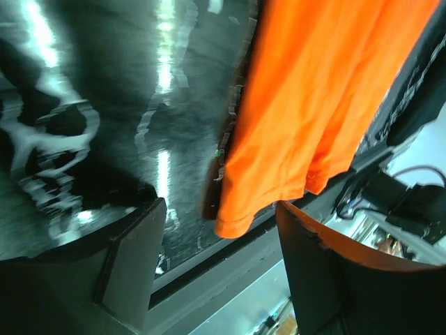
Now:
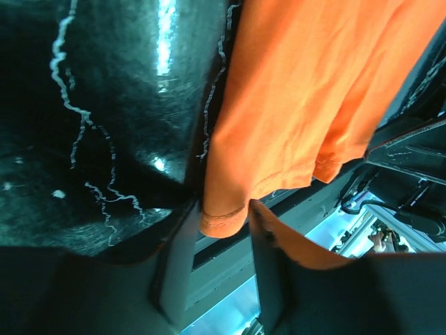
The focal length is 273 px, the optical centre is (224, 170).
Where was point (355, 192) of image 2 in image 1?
[348, 200]
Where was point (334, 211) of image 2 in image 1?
[331, 217]
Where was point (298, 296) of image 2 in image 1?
on the gripper
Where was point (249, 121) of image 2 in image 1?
[252, 153]
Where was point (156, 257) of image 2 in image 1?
on the gripper
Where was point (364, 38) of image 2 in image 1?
[335, 86]
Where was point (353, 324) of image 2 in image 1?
on the gripper
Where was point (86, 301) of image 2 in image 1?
on the gripper
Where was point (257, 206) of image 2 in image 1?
on the gripper
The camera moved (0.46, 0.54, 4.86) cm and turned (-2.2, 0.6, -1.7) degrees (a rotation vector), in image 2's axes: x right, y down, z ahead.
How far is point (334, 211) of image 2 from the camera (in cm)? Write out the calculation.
In image 1: (331, 217)
Lens distortion: small
With the camera's turn undone = (331, 217) rotated by (2.2, -0.6, 1.7) degrees = (326, 209)
Parallax in x = 326 - 334 = -8 px, too small to triangulate
Depth by eye ~ 45.2 cm
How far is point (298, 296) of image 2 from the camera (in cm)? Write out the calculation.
In image 1: it moves with the camera, so can't triangulate
Depth by eye ~ 5.7 cm
